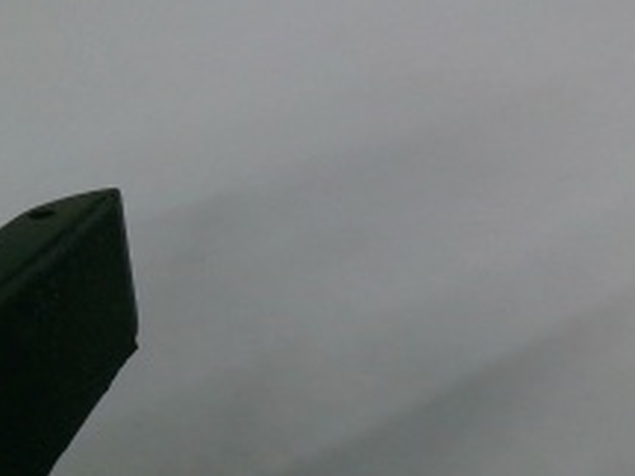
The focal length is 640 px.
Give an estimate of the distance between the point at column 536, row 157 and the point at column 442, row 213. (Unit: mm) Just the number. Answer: 33
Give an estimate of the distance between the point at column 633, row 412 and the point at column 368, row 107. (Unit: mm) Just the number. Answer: 97
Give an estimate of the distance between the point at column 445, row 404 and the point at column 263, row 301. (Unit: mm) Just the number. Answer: 44
